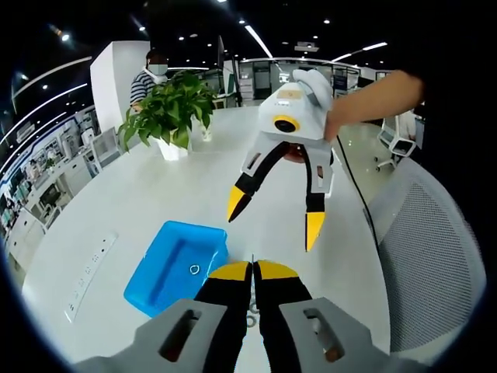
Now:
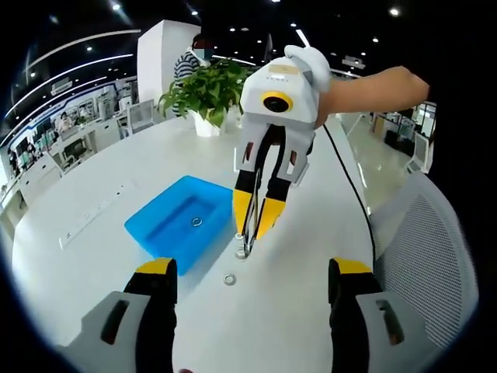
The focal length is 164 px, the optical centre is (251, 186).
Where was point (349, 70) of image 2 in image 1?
[302, 55]
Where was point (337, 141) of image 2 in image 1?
hidden
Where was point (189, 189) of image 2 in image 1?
[175, 234]
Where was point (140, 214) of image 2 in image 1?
[136, 279]
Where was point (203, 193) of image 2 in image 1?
[192, 236]
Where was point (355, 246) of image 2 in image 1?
[359, 248]
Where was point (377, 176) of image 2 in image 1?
[351, 153]
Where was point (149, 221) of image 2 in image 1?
[146, 281]
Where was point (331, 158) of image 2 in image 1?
hidden
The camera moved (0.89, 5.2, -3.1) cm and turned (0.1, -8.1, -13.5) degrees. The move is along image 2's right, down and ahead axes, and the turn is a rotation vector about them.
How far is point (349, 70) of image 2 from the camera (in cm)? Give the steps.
Same point in image 1: (302, 55)
Lens distortion: too large to triangulate
Depth by eye ≈ 373.4 cm
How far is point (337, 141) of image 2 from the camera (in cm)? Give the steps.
Same point in image 1: hidden, so can't triangulate
Depth by eye ≈ 72.0 cm
